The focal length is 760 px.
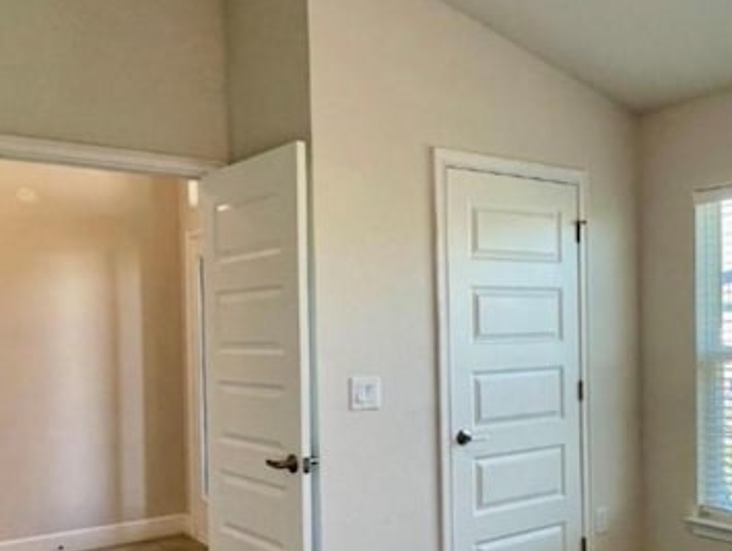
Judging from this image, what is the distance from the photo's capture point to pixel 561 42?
10.6 feet

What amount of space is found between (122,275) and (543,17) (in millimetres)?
3434

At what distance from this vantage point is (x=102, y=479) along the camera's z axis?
5190mm

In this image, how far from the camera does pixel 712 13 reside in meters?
2.76

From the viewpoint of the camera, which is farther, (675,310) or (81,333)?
(81,333)

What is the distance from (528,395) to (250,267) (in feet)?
4.31

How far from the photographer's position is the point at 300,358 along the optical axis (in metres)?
2.66

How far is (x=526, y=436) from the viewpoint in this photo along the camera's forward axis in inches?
128

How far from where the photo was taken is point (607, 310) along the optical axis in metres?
3.56

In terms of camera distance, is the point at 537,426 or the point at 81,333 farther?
the point at 81,333

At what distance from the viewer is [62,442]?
5079mm

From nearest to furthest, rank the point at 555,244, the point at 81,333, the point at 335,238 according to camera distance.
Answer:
the point at 335,238 < the point at 555,244 < the point at 81,333

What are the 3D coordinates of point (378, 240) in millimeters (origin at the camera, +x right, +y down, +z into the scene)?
(57, -133, 2941)

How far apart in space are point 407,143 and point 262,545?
64.2 inches

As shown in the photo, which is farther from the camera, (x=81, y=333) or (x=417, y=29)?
(x=81, y=333)

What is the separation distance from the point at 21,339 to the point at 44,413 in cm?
49

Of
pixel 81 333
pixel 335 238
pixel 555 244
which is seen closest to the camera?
pixel 335 238

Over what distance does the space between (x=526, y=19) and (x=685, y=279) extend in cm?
141

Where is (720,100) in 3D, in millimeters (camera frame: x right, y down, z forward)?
(1612, -799, 3319)

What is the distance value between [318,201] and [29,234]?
2964 mm

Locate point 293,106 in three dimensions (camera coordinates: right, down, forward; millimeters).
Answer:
(-255, -625, 2913)

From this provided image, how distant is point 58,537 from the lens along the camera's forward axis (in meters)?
5.02

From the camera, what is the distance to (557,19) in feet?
10.0
